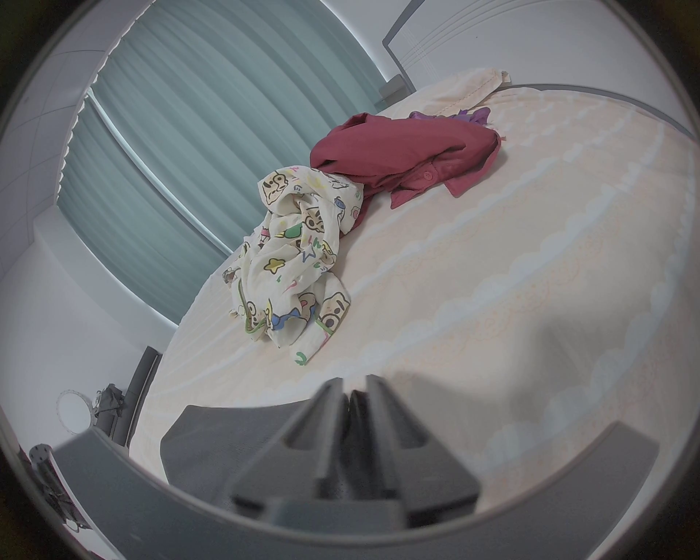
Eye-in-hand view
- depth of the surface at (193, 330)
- It's 54.9cm away.
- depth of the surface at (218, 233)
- It's 139.5cm away.
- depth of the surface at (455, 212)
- It's 16.0cm away.
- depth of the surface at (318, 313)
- It's 16.4cm away.
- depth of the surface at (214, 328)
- It's 38.5cm away.
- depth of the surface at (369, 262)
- It's 19.1cm away.
